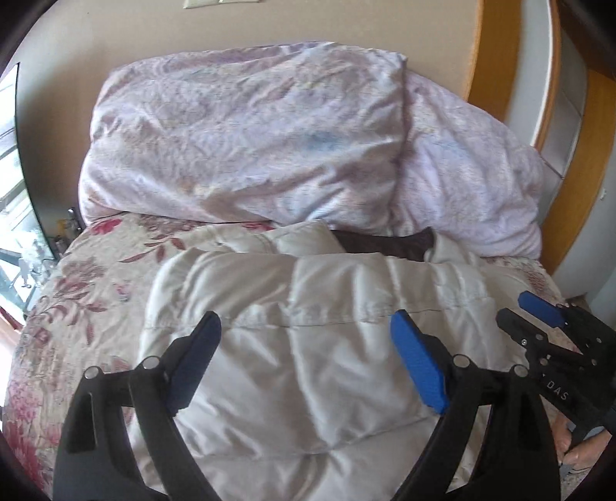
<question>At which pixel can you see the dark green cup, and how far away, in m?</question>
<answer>I don't see any dark green cup in this image.</answer>
<question>Next, the distance between the spot at pixel (246, 77) and the bulky lilac duvet at (250, 147).</question>
<answer>approximately 0.125 m</answer>
